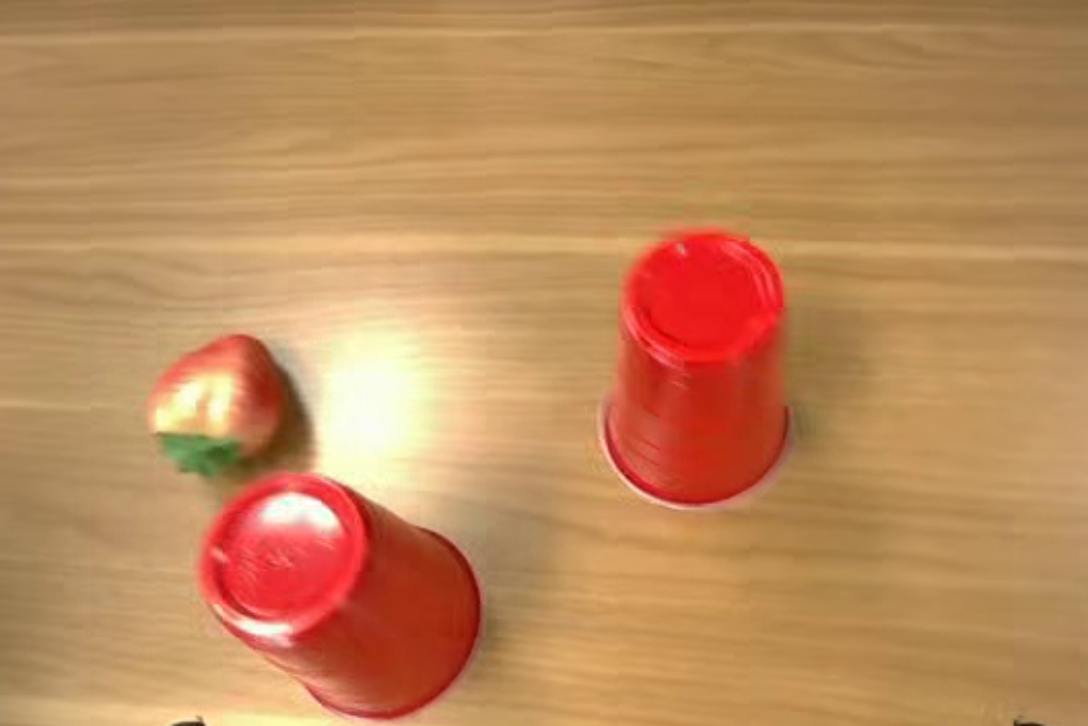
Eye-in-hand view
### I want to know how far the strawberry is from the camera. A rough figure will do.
38 cm

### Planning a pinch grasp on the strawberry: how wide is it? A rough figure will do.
7 cm

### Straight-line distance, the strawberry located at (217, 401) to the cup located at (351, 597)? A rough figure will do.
17 cm

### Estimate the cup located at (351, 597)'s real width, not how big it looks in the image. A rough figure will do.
7 cm

